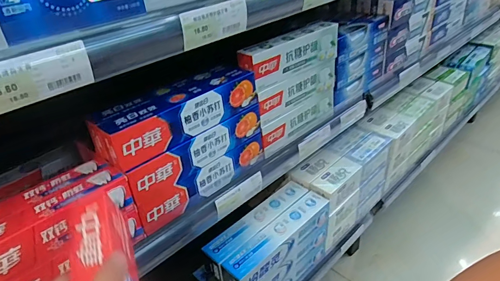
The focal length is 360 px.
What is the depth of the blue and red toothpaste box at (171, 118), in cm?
44.9
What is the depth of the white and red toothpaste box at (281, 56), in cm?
55.4
